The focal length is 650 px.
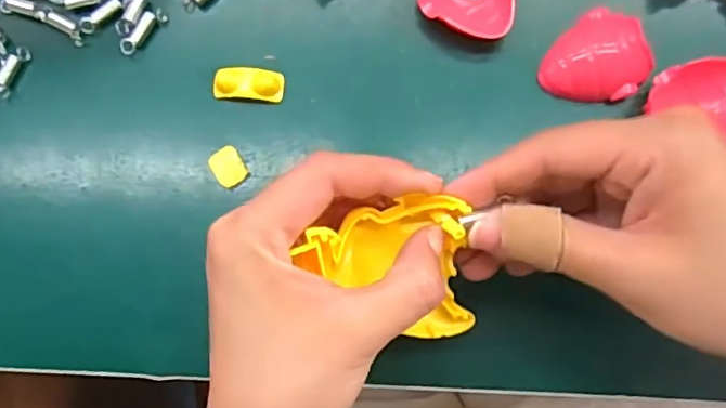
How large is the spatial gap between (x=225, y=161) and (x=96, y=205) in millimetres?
69

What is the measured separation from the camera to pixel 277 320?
20.4 centimetres

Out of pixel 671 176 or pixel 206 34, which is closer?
pixel 671 176

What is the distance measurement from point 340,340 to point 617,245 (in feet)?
0.300

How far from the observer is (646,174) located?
205mm

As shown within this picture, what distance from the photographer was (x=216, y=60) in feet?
1.030

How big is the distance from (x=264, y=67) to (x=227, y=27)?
0.030m

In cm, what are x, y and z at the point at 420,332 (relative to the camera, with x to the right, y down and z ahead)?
(2.2, 5.0, 24.8)

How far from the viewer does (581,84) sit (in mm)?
294

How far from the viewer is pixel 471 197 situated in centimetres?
23.1

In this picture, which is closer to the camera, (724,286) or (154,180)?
(724,286)

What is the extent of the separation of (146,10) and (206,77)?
0.044 m

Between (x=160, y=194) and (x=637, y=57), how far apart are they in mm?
222

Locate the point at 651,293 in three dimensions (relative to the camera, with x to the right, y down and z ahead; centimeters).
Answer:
(8.9, 2.9, 20.7)

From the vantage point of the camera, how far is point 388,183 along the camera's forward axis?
0.736 feet

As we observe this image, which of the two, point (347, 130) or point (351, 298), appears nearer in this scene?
point (351, 298)

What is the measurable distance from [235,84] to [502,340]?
0.168 metres

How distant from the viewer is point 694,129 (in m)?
0.202

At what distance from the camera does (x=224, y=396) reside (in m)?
0.214

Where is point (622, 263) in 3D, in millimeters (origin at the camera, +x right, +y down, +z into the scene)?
(80, 19, 207)

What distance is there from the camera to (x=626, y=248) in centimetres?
20.7
